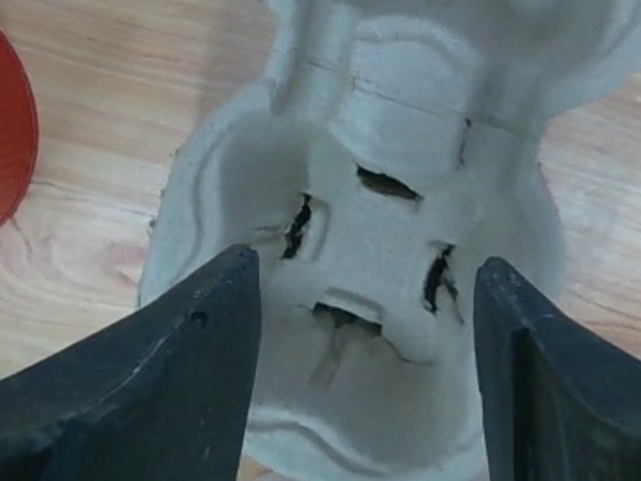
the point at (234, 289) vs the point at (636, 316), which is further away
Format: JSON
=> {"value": "point at (636, 316)"}
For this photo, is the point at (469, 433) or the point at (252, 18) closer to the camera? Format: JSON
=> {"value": "point at (469, 433)"}
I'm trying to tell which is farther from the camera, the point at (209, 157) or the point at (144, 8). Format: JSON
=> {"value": "point at (144, 8)"}
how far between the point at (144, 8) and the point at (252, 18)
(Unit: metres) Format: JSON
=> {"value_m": 0.039}
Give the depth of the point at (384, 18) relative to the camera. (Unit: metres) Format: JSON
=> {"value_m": 0.184}
